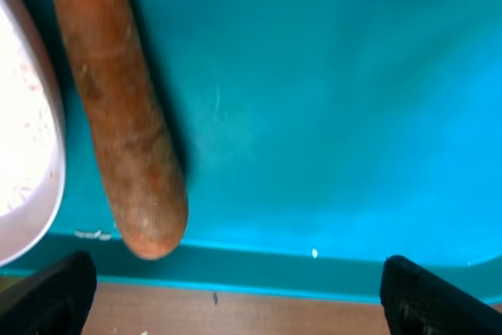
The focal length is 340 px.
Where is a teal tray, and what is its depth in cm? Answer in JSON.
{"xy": [361, 80], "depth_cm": 11.1}
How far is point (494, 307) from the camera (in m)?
0.204
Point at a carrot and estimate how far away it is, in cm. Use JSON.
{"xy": [136, 159], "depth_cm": 10.5}
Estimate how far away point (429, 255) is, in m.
0.172
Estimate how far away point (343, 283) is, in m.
0.170
